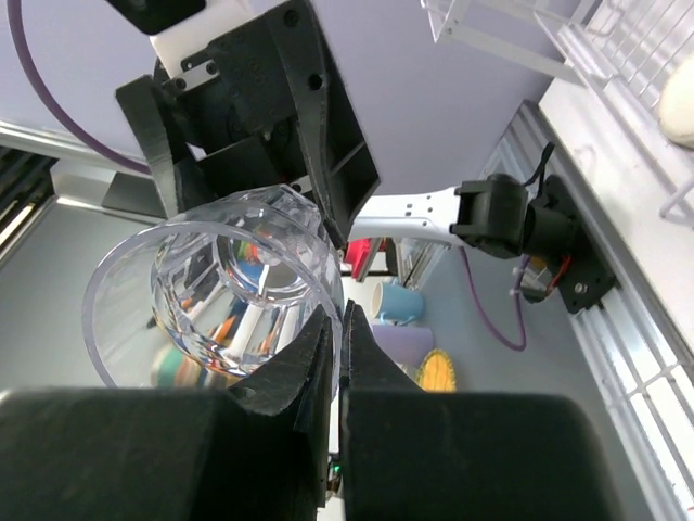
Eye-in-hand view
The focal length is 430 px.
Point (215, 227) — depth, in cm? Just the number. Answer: 12.2
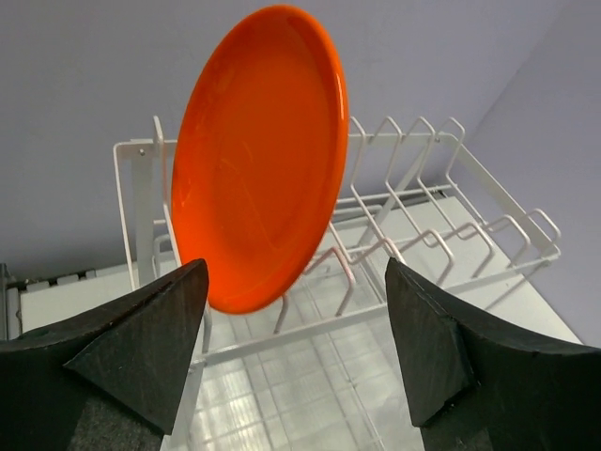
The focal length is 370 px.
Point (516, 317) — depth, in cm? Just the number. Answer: 56.4
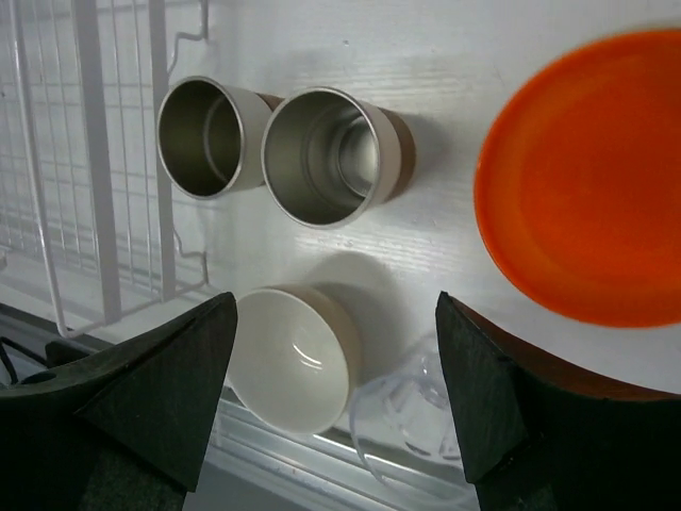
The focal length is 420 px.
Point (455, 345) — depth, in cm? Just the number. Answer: 12.1
